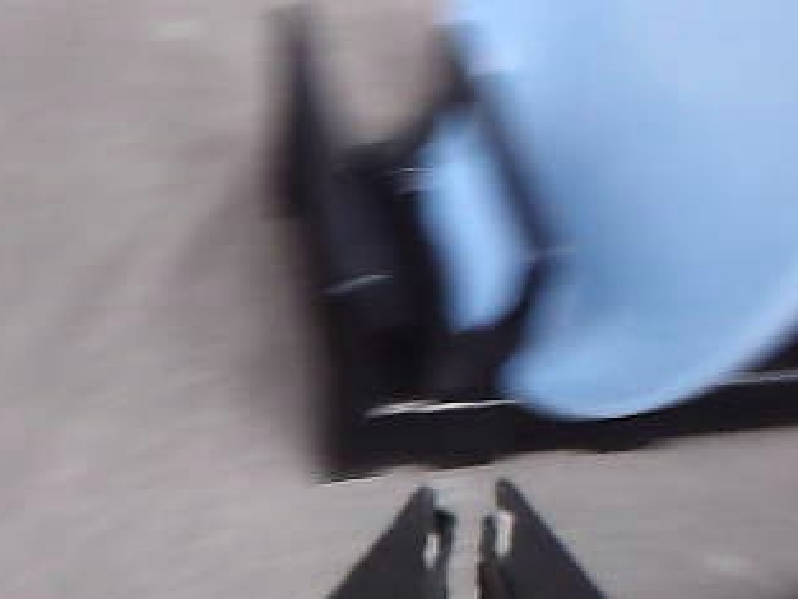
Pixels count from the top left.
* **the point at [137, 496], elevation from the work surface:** 0 mm
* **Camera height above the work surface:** 275 mm
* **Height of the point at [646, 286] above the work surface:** 51 mm
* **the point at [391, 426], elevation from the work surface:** 16 mm
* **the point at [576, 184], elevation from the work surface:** 46 mm
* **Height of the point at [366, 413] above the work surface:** 27 mm
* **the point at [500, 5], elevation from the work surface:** 65 mm
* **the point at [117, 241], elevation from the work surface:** 0 mm
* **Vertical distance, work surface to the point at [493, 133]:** 76 mm
